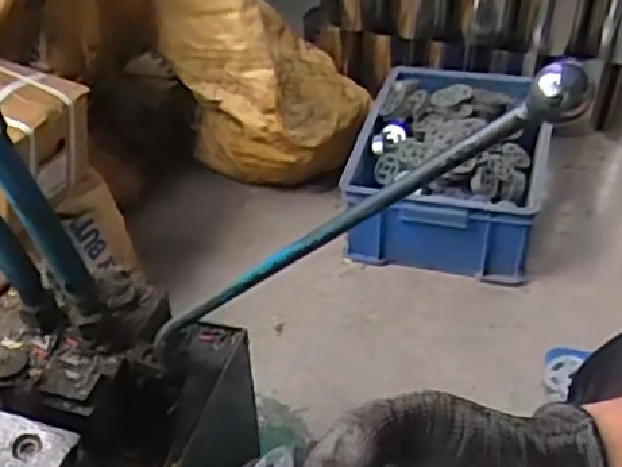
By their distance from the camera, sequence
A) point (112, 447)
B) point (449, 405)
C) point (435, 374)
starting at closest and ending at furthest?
point (449, 405), point (112, 447), point (435, 374)

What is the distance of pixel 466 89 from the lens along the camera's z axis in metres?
1.489

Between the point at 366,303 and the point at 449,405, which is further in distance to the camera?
the point at 366,303

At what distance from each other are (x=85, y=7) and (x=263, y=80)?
28.5cm

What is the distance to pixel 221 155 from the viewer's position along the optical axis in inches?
59.30

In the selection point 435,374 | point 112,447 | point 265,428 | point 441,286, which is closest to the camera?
point 112,447

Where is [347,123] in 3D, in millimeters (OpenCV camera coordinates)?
(62, -191, 1451)

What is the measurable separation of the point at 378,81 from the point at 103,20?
2.326 feet

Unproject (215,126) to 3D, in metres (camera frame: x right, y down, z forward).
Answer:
(-0.177, -0.192, 1.480)

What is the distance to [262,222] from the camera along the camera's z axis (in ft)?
4.835

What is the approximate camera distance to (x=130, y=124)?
1458 mm

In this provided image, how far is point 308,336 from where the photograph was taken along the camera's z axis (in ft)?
3.944

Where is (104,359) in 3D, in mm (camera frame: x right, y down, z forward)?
(-183, 112, 692)

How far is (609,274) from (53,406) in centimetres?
95.9

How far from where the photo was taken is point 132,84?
58.52 inches

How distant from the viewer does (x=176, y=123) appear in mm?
1563

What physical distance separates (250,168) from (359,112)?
0.228 m

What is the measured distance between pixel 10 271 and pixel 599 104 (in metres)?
1.250

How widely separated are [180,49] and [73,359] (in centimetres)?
75.4

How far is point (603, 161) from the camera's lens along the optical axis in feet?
5.226

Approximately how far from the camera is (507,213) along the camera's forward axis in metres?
1.214

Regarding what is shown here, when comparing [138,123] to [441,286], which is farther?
[138,123]

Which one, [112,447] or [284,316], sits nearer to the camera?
[112,447]
